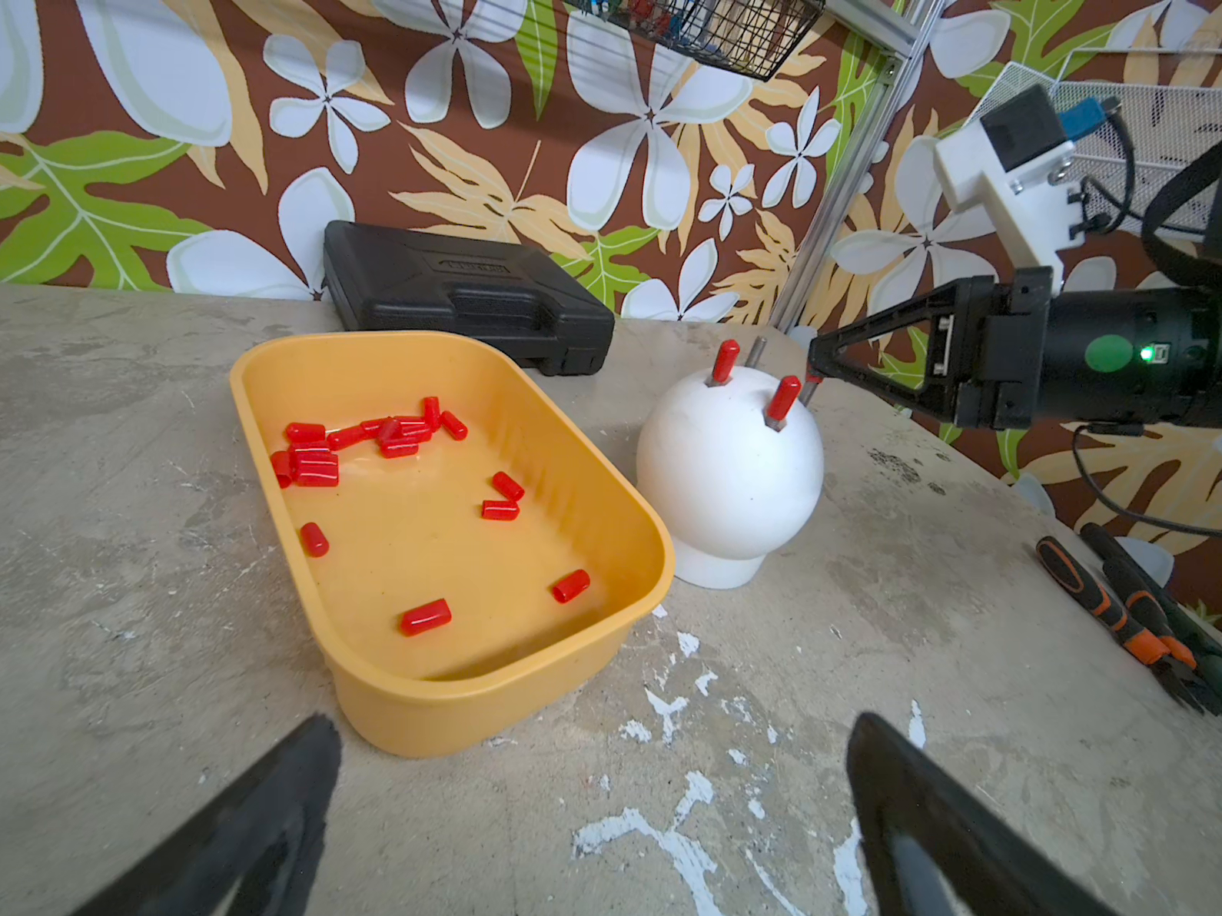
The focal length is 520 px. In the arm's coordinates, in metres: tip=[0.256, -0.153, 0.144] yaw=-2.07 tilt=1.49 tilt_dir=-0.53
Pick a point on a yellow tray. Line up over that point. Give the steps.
Yellow tray: pixel (436, 689)
Spot straight below the gripper: below the picture
Offset right in the picture ≈ -0.035 m
Offset up in the picture ≈ 0.050 m
Picture right, in the arm's axes = (cos(yaw), sin(yaw)) = (cos(-2.07), sin(-2.07)) = (-0.479, -0.878)
Picture up, in the arm's axes = (-sin(yaw), cos(yaw)) = (0.878, -0.479)
Move = offset right × picture right + offset up × picture up = -0.035 × (-0.479, -0.878) + 0.050 × (0.878, -0.479) = (0.061, 0.007) m
Target = tip + move = (0.256, -0.153) + (0.061, 0.007) = (0.317, -0.146) m
Length of the move = √(0.061² + 0.007²) = 0.061 m
Lined up to begin with (within 0.02 m)? 0.061 ≥ 0.02, so no
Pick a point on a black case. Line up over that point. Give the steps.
Black case: pixel (406, 280)
Spot straight below the gripper: below the picture
Offset right in the picture ≈ -0.145 m
Offset up in the picture ≈ 0.374 m
Picture right, in the arm's axes = (cos(yaw), sin(yaw)) = (cos(-2.07), sin(-2.07)) = (-0.479, -0.878)
Picture up, in the arm's axes = (-sin(yaw), cos(yaw)) = (0.878, -0.479)
Move = offset right × picture right + offset up × picture up = -0.145 × (-0.479, -0.878) + 0.374 × (0.878, -0.479) = (0.398, -0.052) m
Target = tip + move = (0.256, -0.153) + (0.398, -0.052) = (0.654, -0.205) m
Length of the move = √(0.398² + (-0.052)²) = 0.401 m
Lined up to begin with (within 0.02 m)? 0.401 ≥ 0.02, so no
